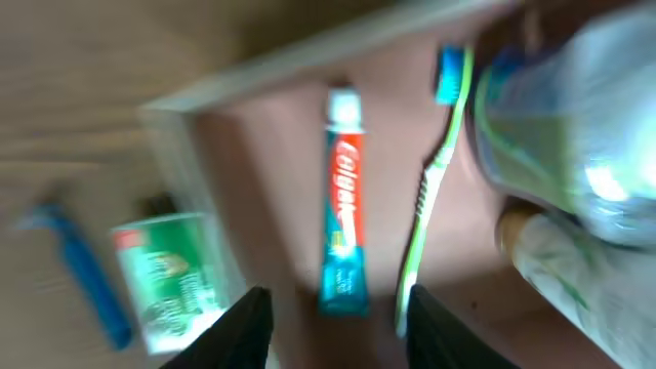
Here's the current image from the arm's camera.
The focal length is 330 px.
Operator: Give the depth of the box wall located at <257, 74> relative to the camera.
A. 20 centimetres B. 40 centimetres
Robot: A.
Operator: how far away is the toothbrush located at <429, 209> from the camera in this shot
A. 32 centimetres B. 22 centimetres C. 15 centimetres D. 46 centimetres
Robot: B.
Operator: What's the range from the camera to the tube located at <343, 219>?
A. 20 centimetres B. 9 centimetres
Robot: A.
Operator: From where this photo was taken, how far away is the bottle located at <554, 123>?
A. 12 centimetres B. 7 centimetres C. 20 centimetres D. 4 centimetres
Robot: A.
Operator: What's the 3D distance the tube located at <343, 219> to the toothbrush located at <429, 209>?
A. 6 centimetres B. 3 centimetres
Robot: A.
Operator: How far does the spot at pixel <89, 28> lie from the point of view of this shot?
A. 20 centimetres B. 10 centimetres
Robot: A.
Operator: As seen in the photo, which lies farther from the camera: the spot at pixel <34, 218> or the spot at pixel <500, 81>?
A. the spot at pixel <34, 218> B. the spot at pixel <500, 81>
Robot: A.
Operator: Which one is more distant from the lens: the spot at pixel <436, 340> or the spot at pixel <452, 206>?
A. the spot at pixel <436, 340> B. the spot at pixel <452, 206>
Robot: B.
